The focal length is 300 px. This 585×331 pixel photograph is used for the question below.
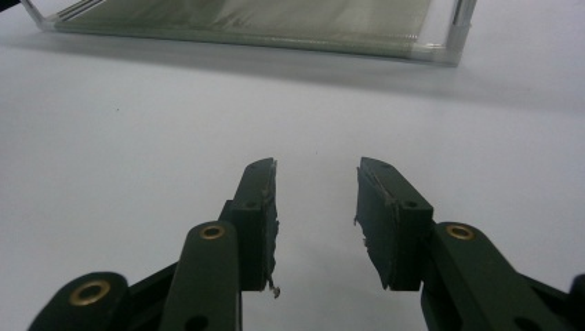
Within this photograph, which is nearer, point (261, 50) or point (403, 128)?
point (403, 128)

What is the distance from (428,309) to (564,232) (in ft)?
0.338

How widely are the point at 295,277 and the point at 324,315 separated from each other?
0.064ft

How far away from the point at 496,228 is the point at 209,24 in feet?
1.019

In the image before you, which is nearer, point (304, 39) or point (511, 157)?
point (511, 157)

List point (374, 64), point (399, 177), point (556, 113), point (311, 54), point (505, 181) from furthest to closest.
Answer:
point (311, 54), point (374, 64), point (556, 113), point (505, 181), point (399, 177)

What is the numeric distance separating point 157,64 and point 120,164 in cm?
12.4

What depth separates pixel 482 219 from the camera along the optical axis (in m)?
0.136

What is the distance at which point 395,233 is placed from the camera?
0.237 ft

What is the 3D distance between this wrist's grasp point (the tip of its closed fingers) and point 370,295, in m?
0.053

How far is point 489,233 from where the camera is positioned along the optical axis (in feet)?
0.431

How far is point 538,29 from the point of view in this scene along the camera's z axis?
0.734ft

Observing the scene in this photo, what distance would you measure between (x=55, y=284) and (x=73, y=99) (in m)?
0.177

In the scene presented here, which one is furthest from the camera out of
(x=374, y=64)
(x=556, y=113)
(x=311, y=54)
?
(x=311, y=54)

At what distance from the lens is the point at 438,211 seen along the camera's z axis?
0.465 feet

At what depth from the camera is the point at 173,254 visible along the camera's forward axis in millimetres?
148

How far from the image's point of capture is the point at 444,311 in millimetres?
63

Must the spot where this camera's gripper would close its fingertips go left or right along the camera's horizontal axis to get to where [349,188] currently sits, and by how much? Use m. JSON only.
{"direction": "right", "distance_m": 0.021}

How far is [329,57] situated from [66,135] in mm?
211

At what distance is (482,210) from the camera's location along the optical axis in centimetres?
13.9

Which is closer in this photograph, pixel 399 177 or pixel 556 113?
pixel 399 177

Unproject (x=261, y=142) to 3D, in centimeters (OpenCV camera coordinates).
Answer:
(-1.9, -1.4, 18.9)

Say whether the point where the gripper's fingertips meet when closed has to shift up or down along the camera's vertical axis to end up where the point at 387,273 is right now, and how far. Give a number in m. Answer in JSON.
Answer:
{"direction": "down", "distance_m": 0.022}

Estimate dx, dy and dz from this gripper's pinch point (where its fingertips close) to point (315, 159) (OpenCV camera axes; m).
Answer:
(0.005, -0.010, 0.062)

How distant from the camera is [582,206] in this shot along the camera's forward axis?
13.3cm

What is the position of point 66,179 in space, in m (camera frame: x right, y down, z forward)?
(-0.147, 0.010, 0.194)

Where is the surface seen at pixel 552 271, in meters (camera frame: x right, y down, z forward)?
(0.104, 0.042, 0.118)
